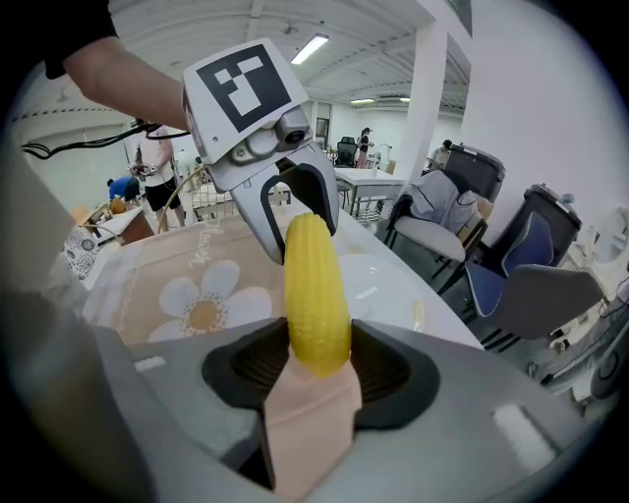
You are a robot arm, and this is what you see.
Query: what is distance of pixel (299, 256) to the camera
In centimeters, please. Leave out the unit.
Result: 12.5
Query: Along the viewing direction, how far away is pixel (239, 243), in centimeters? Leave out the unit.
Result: 26.4
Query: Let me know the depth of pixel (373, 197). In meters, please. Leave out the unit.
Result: 1.528
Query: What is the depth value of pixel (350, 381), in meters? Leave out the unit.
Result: 0.120
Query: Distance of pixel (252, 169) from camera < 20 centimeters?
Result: yes
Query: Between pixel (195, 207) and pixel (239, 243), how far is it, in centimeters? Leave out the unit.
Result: 89.8
